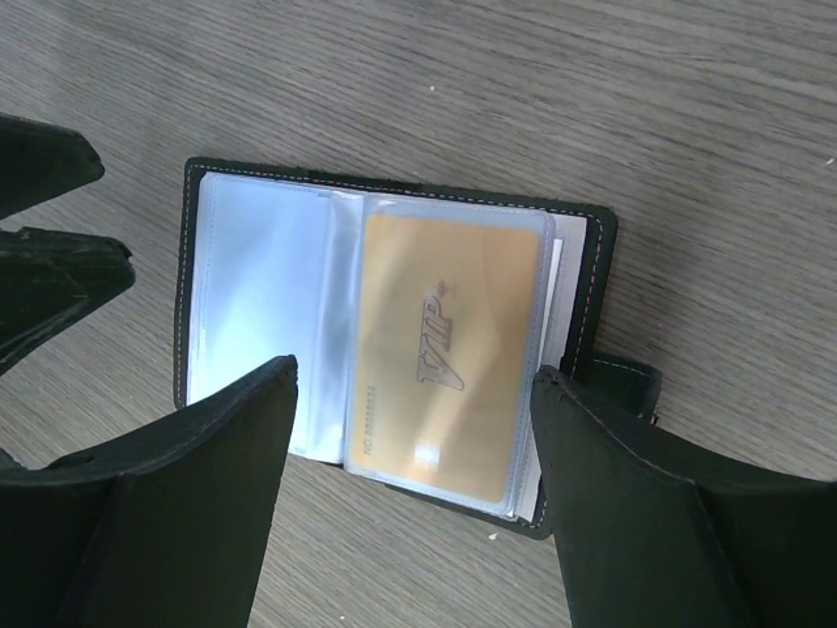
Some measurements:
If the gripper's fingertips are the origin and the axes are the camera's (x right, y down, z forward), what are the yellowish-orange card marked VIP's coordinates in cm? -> (1.1, -2.6, 0.5)
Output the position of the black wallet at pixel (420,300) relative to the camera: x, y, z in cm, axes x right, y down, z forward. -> (0.0, -0.4, 15.9)
